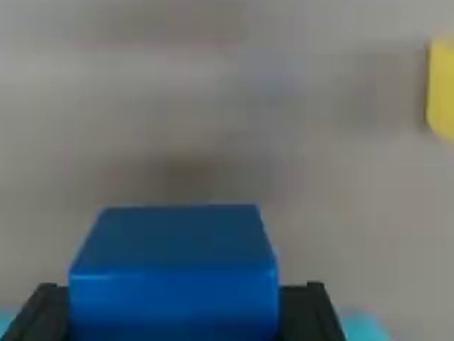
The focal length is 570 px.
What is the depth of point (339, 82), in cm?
30.9
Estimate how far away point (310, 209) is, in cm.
32.7
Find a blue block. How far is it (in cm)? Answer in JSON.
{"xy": [172, 324], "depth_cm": 11.9}
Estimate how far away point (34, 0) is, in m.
0.288
